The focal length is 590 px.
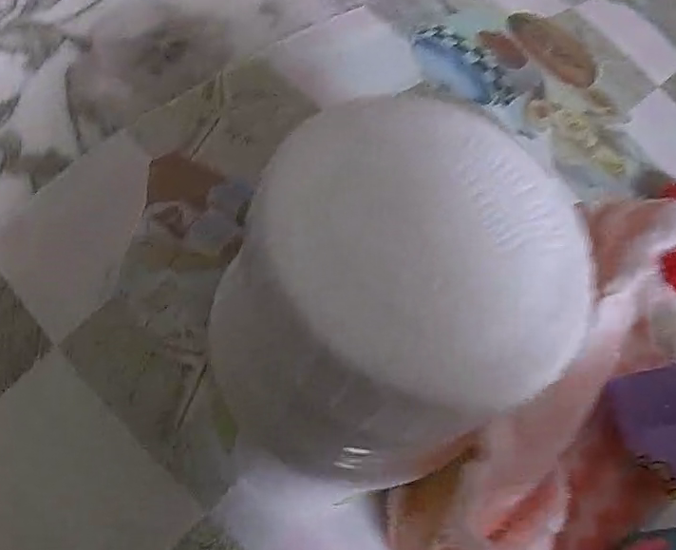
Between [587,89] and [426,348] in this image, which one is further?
[587,89]

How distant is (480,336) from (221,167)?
0.14 metres

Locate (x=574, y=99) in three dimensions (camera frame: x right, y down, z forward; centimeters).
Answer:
(10.9, -8.9, 25.5)

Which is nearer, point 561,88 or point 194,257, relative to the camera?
point 194,257

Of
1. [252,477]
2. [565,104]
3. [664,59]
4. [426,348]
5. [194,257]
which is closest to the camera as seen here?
[426,348]

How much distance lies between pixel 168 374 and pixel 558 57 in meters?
0.24

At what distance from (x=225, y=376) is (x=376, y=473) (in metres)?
0.03

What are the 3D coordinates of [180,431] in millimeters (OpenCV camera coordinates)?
(-45, 42, 155)

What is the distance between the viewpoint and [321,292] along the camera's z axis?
69 millimetres

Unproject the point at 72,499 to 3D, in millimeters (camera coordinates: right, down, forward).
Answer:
(-75, 57, 140)

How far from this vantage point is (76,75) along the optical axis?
0.20 m

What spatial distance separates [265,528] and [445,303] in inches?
4.16

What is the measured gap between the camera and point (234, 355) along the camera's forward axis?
0.09 m

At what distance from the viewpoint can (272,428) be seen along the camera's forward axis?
9.5 cm

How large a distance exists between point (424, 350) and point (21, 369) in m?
0.14

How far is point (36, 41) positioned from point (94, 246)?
10.9 centimetres

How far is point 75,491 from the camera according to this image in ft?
0.46

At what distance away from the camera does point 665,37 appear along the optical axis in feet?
1.03

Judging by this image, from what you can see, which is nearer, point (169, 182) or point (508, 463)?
point (508, 463)

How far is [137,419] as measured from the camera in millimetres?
154

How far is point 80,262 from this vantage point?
17.1 centimetres

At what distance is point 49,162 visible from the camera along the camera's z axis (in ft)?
0.60

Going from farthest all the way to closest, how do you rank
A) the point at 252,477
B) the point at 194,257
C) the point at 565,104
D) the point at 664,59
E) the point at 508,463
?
the point at 664,59, the point at 565,104, the point at 194,257, the point at 252,477, the point at 508,463
